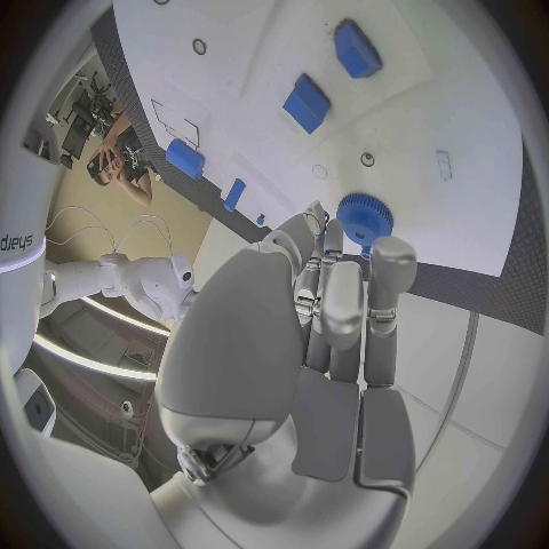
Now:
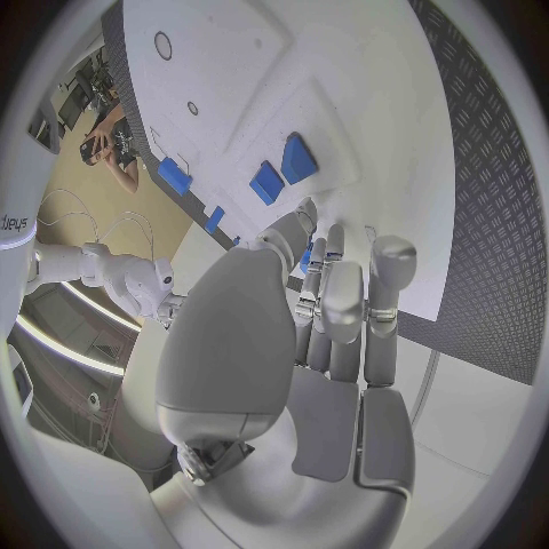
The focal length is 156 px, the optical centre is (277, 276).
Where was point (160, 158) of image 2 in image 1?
[167, 144]
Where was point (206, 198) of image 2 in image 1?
[222, 178]
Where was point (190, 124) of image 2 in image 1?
[197, 74]
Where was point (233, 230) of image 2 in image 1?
[256, 206]
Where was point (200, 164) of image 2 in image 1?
[212, 128]
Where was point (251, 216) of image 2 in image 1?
[278, 179]
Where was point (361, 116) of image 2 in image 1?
out of view
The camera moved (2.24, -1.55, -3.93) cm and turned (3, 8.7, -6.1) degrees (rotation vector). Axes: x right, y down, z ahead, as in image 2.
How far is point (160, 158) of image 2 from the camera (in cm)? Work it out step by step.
In image 1: (167, 144)
Lens distortion: too large to triangulate
Estimated depth ≈ 23.8 cm
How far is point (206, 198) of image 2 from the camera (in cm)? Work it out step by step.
In image 1: (222, 178)
Lens distortion: too large to triangulate
Estimated depth ≈ 27.3 cm
